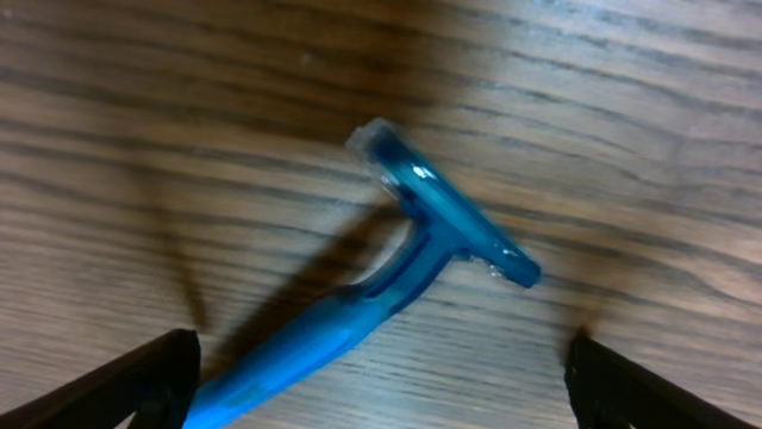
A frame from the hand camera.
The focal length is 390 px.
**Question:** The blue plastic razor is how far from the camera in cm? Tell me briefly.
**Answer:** The z-distance from the camera to the blue plastic razor is 7 centimetres.

